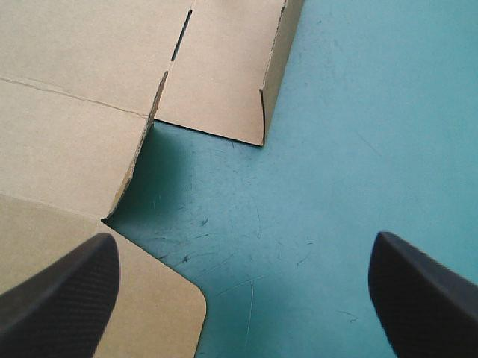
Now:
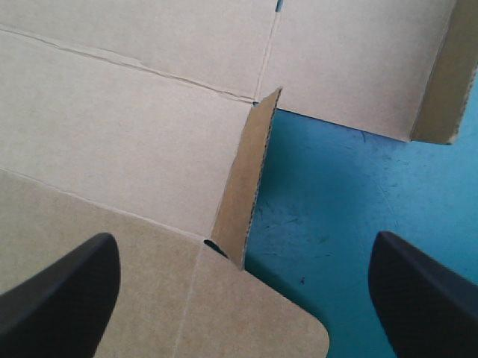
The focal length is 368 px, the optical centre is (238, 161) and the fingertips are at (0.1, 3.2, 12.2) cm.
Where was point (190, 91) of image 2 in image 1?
[102, 110]
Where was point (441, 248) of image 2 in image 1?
[288, 222]
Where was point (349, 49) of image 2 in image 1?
[220, 86]
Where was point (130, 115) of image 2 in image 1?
[47, 125]
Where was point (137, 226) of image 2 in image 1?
[39, 211]
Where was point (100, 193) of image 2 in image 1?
[9, 184]
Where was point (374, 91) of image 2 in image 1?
[237, 112]
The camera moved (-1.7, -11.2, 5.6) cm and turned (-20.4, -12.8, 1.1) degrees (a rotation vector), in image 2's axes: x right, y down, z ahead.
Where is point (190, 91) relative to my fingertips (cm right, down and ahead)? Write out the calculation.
Same point in image 1: (102, 110)
Lens distortion: small
With the camera's turn undone = (102, 110) rotated by (20.4, 12.8, -1.1) degrees = (178, -28)
Disparity in y = -28 - 91 = -119 px
Pixels from centre = -28 - 161 = -189 px
Depth = (focal length × move down - pixels from centre × move ahead) / disparity = (368 × (-11.2) - (-189) × 5.6) / (-119) = (-4121.6 - (-1058.4)) / (-119) = -3063.2 / (-119) = 25.7 cm
Right of the camera = (x - centre x) × depth / focal length = (190 - 238) × 25.7 / 368 = -3.4 cm
Down from the camera = (y - centre y) × depth / focal length = (91 - 161) × 25.7 / 368 = -4.9 cm
From the fingertips = (right, down, depth) - fingertips = (-3.4, -4.9, 25.7) - (0.1, 3.2, 12.2) = (-3.5, -8.1, 13.5) cm
Between the fingers? no
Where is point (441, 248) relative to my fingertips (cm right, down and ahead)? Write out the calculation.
Same point in image 1: (288, 222)
Lens distortion: small
With the camera's turn undone = (288, 222) rotated by (20.4, 12.8, -1.1) degrees = (377, 87)
Disparity in y = 87 - 248 = -161 px
Pixels from centre = 87 - 161 = -74 px
Depth = (focal length × move down - pixels from centre × move ahead) / disparity = (368 × (-11.2) - (-74) × 5.6) / (-161) = (-4121.6 - (-414.4)) / (-161) = -3707.2 / (-161) = 23.0 cm
Right of the camera ≈ 12.5 cm
Down from the camera ≈ 5.4 cm
From the fingertips = (right, down, depth) - fingertips = (12.5, 5.4, 23.0) - (0.1, 3.2, 12.2) = (12.4, 2.2, 10.8) cm
Between the fingers? no
